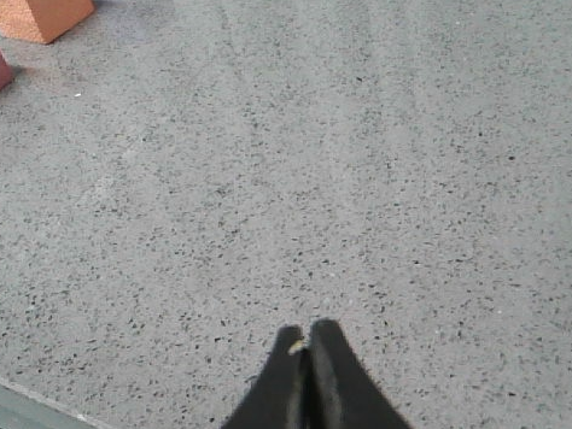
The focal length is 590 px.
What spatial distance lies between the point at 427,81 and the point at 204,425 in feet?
0.865

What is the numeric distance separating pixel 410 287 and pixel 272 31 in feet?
0.902

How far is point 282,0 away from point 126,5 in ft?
0.490

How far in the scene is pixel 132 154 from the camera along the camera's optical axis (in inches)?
15.48

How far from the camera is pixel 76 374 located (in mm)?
283

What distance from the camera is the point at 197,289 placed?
305 millimetres

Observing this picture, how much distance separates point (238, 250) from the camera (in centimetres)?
32.0

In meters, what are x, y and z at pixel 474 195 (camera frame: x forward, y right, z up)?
(0.318, 0.102, 0.010)

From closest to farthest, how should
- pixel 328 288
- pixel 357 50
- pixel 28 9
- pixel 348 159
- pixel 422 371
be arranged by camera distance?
1. pixel 422 371
2. pixel 328 288
3. pixel 348 159
4. pixel 357 50
5. pixel 28 9

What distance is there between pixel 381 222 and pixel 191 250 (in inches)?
4.11

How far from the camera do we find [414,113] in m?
0.376

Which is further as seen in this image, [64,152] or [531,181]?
[64,152]

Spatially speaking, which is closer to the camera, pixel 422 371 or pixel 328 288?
pixel 422 371

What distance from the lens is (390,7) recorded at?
0.475 meters

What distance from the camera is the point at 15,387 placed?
0.933 ft

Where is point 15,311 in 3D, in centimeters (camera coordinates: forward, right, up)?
(31.6, -14.0, -5.0)

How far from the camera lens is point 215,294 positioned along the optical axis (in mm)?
302

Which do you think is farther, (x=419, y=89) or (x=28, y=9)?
(x=28, y=9)

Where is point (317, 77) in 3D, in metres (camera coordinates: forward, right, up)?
(0.422, 0.023, 0.098)

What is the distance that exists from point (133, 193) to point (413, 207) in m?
0.169

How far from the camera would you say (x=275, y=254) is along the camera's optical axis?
0.313 meters

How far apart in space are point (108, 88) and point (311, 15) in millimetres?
173

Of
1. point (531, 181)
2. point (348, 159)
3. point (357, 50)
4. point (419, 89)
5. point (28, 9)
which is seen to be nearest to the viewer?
point (531, 181)
